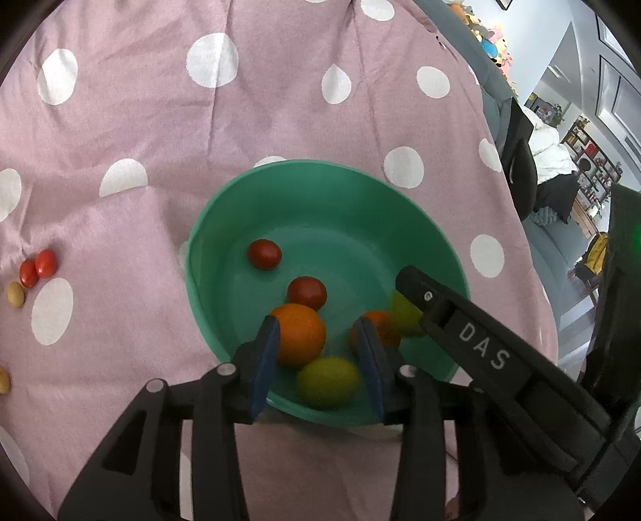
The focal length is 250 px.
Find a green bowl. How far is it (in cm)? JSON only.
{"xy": [343, 229], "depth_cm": 25.3}
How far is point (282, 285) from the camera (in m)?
0.213
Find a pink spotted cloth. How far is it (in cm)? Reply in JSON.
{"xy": [159, 100], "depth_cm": 18.4}
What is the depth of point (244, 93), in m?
0.243
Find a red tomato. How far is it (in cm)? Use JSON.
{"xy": [308, 291], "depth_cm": 19.0}
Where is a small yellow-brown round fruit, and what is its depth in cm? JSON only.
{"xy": [328, 382], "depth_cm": 13.4}
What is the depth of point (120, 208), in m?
0.181
